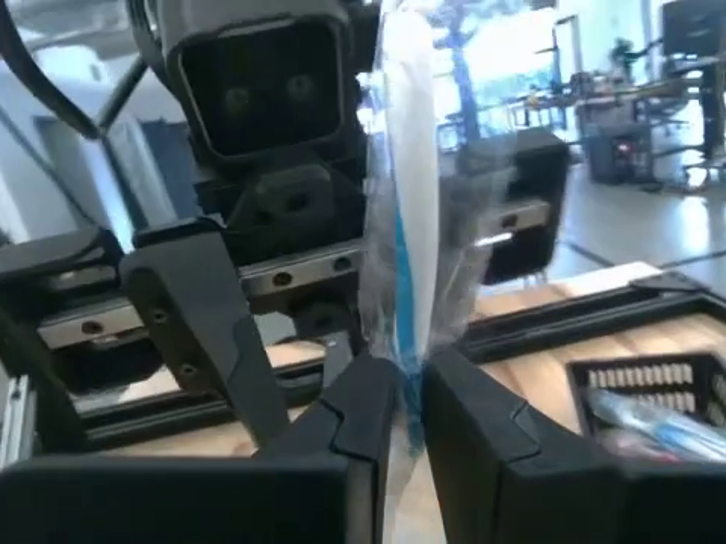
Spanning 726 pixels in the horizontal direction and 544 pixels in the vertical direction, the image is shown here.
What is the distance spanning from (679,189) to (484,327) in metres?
4.206

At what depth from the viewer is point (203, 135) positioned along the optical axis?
15.0 centimetres

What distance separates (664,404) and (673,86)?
14.522 ft

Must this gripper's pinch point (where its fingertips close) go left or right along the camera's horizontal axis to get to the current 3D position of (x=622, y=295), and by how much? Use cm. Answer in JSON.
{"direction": "right", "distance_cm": 30.1}

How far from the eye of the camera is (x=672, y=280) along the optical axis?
58.5 centimetres

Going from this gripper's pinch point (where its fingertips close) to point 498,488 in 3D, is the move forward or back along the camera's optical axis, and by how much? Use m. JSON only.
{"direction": "back", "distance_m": 0.045}

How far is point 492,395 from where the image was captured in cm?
7.8

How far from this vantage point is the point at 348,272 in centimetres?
17.2

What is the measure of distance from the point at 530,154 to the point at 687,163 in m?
4.676

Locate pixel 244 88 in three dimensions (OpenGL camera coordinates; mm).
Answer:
(-35, 53, -143)

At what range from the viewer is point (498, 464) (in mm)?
63

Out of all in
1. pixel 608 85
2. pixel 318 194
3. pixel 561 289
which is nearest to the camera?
pixel 318 194

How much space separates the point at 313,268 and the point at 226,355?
45mm

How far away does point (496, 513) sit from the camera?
64mm

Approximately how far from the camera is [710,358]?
1.225 ft

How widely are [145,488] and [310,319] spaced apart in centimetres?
14.7

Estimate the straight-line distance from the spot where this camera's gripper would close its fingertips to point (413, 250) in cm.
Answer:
2.7

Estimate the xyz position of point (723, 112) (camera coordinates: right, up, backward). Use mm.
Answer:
(2823, 1249, -3791)

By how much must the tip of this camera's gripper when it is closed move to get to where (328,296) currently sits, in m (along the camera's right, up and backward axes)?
(-0.024, 0.010, -0.071)

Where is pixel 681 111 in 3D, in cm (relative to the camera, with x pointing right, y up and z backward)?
(256.2, 129.6, -390.7)

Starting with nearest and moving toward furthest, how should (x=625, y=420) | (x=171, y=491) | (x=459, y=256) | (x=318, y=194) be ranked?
(x=171, y=491) → (x=459, y=256) → (x=318, y=194) → (x=625, y=420)

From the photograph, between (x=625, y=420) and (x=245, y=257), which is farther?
(x=625, y=420)

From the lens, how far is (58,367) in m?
0.157

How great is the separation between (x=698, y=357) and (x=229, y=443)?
434 millimetres

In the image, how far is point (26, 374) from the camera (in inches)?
20.13

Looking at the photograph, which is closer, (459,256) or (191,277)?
(459,256)
